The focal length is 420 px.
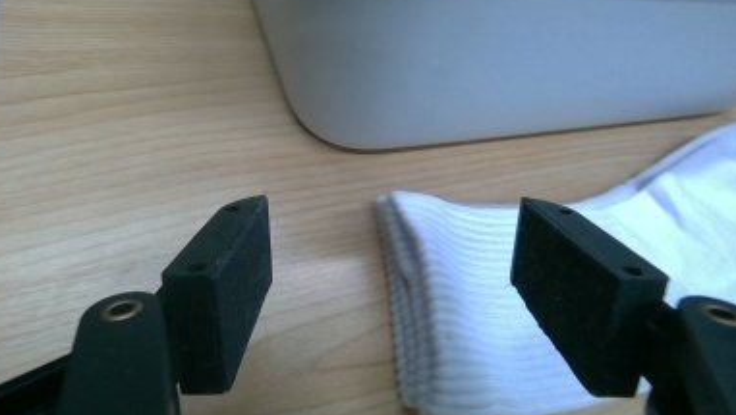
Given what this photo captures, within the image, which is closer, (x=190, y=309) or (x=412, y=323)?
(x=190, y=309)

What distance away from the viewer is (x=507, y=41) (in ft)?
0.57

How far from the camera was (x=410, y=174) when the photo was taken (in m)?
0.23

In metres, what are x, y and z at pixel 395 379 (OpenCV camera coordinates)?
(0.011, 0.071, 0.174)

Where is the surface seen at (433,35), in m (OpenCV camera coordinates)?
(0.025, -0.065, 0.158)

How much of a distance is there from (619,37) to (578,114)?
0.06m

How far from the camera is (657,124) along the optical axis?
0.33m

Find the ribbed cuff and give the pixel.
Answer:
[456, 309]

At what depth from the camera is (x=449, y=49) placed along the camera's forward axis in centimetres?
16.6

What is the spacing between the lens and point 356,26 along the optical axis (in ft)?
0.51

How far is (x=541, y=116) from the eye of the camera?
9.36 inches

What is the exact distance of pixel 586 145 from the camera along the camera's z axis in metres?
0.29

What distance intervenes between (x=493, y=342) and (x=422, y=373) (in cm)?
3.4

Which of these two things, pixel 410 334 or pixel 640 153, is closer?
pixel 410 334

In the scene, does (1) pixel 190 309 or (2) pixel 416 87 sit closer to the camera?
(1) pixel 190 309

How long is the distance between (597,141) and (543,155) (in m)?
0.05

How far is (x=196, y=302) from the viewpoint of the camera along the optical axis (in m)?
0.07

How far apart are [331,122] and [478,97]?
0.234 ft
